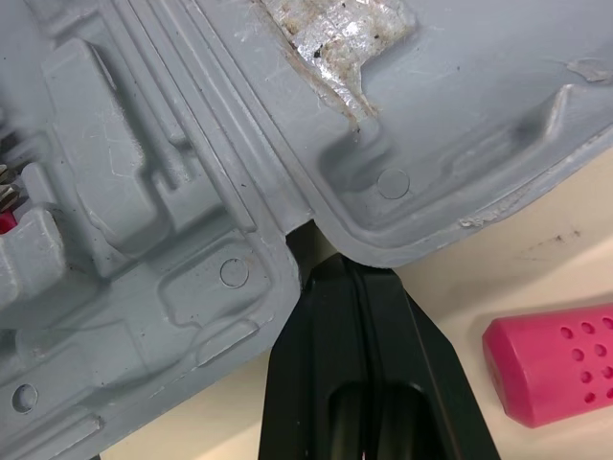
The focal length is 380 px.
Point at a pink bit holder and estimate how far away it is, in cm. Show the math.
Location: (550, 359)
Opposite edges: (546, 312), (559, 418)
Size in pixels = √((559 − 546)² + (418 − 312)²) = 107 px
Actual size ≈ 2.5 cm
Depth = focal length × actual size ÷ size in pixels = 380 × 2.5 ÷ 107 = 8.9 cm
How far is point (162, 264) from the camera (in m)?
0.104
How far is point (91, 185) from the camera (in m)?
0.097
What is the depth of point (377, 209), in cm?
9.0
